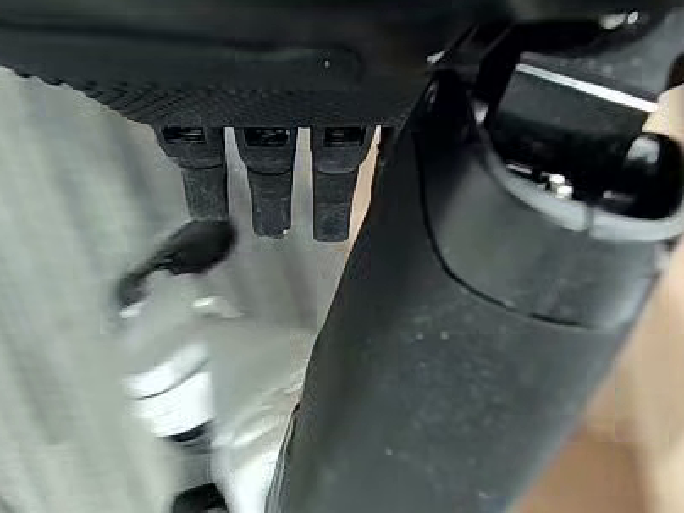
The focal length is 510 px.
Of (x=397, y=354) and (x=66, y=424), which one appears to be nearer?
(x=397, y=354)

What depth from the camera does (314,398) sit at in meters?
0.083

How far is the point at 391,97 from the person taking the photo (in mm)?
72

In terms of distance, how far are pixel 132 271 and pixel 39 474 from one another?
0.280 meters

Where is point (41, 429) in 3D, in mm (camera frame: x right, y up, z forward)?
(-381, -218, 652)

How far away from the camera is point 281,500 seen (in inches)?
3.88

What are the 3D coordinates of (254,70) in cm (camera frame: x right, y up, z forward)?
(-1.0, 2.2, 6.0)

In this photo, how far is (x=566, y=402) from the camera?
0.063 m

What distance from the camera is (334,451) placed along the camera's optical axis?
0.257 ft

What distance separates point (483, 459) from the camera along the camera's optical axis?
0.068 m

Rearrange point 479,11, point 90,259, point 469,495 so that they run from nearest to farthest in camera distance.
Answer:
point 479,11 < point 469,495 < point 90,259

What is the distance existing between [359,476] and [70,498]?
2.481ft

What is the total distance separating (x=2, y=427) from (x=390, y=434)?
0.729m

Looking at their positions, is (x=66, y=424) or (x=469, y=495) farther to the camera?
(x=66, y=424)

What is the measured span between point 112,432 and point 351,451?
0.722 m

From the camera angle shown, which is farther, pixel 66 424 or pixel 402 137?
pixel 66 424

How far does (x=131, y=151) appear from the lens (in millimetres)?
652

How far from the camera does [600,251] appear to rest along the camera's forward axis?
0.051 metres

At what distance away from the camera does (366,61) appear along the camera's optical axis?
59 mm

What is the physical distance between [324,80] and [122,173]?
657mm

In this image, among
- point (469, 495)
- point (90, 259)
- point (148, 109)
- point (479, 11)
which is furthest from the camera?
point (90, 259)

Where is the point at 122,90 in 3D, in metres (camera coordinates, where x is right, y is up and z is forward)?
(-0.032, 0.024, 0.073)

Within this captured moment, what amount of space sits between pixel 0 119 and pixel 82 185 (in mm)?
116
